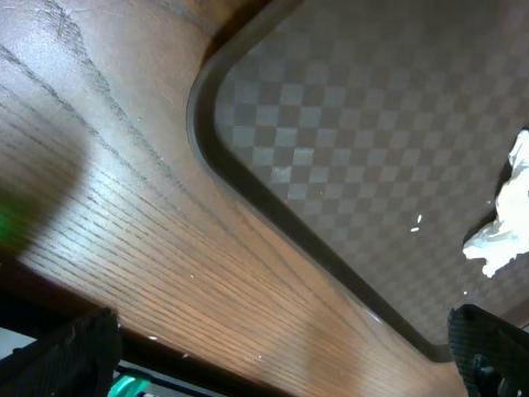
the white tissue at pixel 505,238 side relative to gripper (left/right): right
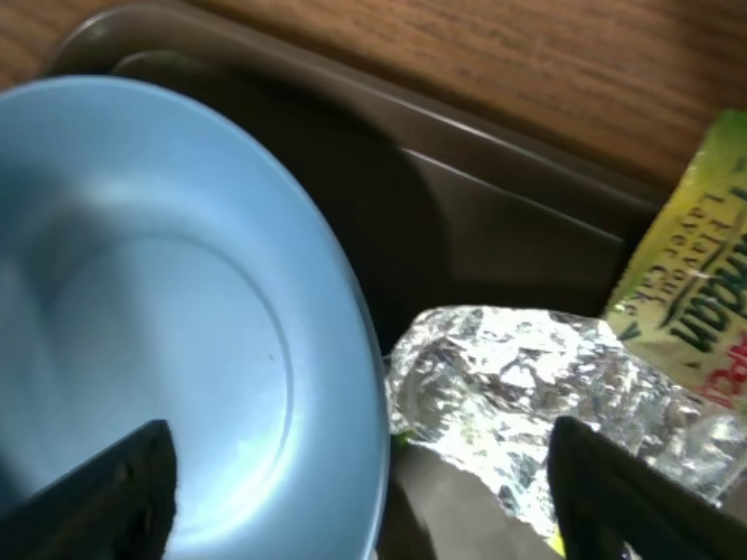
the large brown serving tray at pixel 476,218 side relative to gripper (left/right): right
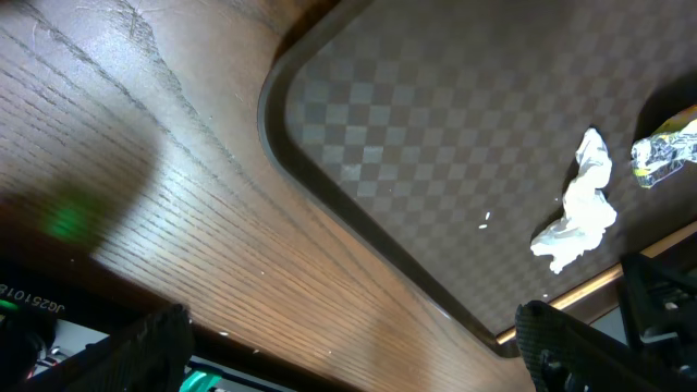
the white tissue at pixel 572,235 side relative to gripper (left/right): right
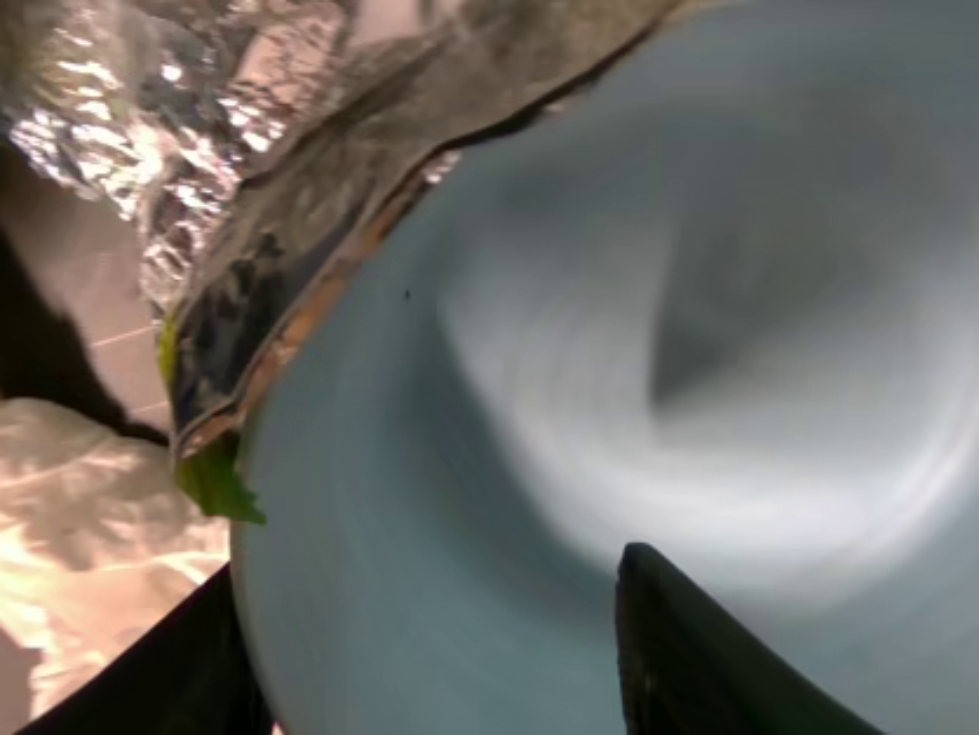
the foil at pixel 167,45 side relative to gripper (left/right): left
